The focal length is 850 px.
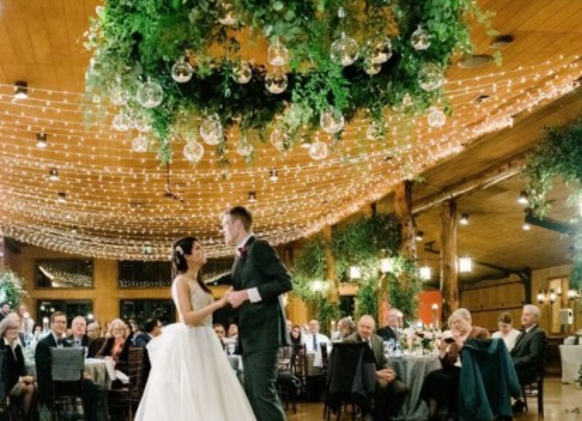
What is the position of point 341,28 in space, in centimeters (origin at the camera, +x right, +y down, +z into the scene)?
(25, -89, 419)

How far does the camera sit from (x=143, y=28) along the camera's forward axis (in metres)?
4.26

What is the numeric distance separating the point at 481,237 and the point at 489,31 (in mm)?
17096

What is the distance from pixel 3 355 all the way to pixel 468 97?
5.70m

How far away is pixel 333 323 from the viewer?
56.8 ft

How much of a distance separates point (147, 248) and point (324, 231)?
4.47 metres

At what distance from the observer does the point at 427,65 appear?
4.52 m

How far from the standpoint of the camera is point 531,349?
8.92 metres

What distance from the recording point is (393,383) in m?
8.17

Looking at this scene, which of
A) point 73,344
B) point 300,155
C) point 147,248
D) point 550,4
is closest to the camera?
point 550,4

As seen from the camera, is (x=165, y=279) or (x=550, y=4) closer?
(x=550, y=4)

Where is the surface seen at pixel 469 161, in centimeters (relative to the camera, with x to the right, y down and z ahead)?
(290, -80, 1384)

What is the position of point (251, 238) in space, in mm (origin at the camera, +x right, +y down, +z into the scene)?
(-242, 173, 5168)

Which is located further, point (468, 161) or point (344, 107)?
point (468, 161)

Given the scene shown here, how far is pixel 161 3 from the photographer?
13.7 ft

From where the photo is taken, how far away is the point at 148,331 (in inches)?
367

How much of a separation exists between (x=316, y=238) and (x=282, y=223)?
874mm

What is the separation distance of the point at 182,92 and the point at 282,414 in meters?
1.98

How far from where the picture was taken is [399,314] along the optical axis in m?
10.7

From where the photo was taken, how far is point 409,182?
14510 millimetres

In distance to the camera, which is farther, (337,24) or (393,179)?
(393,179)

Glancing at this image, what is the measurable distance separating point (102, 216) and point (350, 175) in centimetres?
628

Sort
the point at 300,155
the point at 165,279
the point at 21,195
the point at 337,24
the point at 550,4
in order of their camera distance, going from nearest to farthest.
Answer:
1. the point at 337,24
2. the point at 550,4
3. the point at 300,155
4. the point at 21,195
5. the point at 165,279
